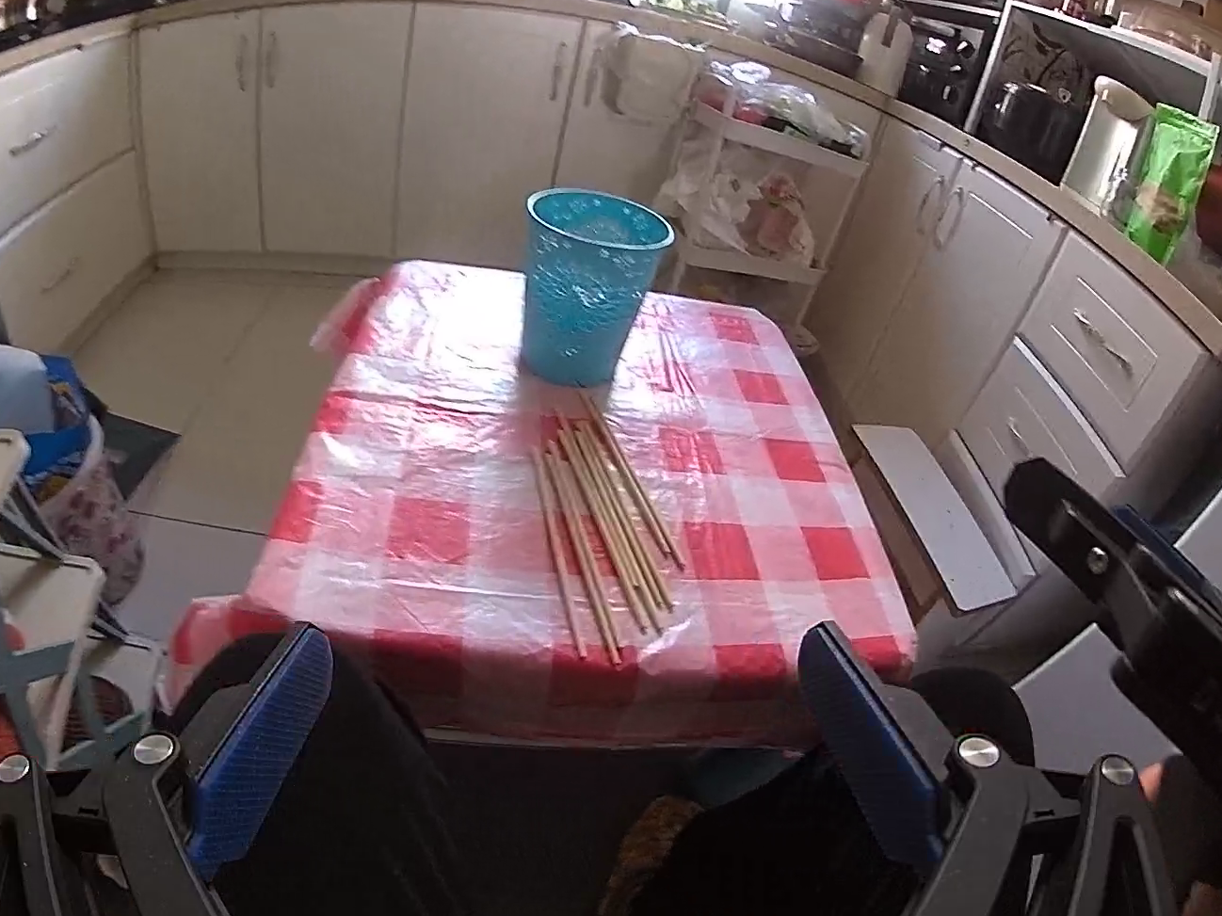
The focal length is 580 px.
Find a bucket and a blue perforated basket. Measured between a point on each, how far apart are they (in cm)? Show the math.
Bucket: pixel (62, 437), depth ≈ 51.1 cm
Blue perforated basket: pixel (591, 288), depth ≈ 47.2 cm
Difference in the image plane ≈ 64.3 cm
Depth difference = 51.1 − 47.2 = 3.9 cm
Distance = √(difference in the image plane² + depth difference²) = √(64.3² + 3.9²) = 64.4 cm
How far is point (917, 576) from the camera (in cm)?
79.4
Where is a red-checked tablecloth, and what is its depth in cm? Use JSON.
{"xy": [425, 531], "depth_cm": 40.1}
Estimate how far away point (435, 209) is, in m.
1.299
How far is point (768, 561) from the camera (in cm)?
43.8
